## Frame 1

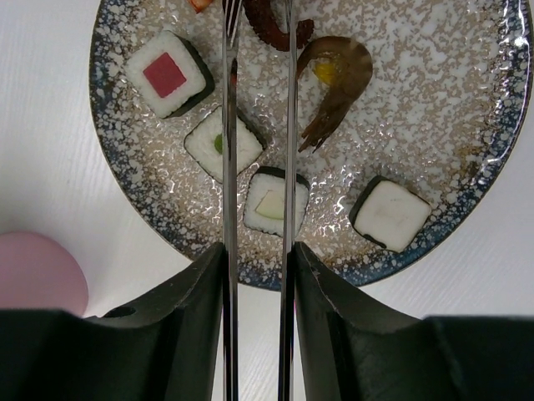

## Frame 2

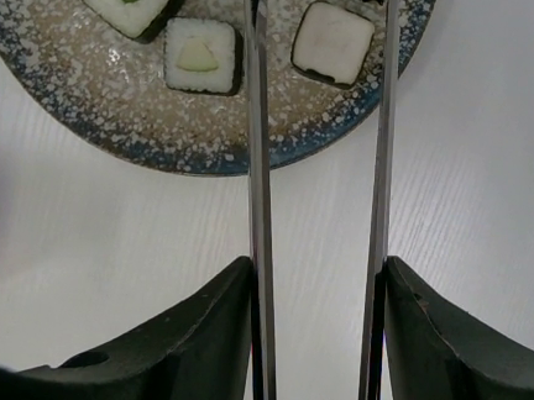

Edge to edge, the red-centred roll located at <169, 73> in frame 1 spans 4 centimeters.
